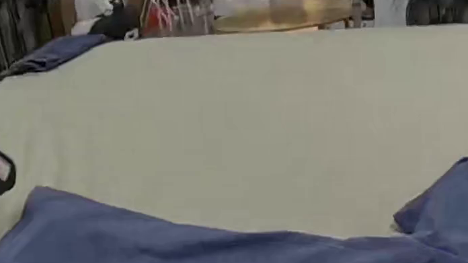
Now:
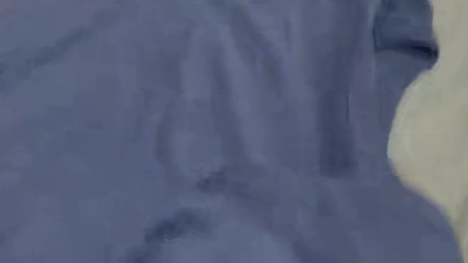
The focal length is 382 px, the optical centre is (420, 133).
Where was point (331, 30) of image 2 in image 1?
out of view
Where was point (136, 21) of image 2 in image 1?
out of view
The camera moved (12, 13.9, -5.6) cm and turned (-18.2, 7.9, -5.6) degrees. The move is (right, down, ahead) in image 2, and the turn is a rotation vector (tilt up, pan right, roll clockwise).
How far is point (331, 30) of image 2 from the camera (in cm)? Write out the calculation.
Same point in image 1: out of view, so can't triangulate
Estimated depth ≈ 33.5 cm
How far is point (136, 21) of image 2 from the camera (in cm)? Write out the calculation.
Same point in image 1: out of view, so can't triangulate
Estimated depth ≈ 30.8 cm
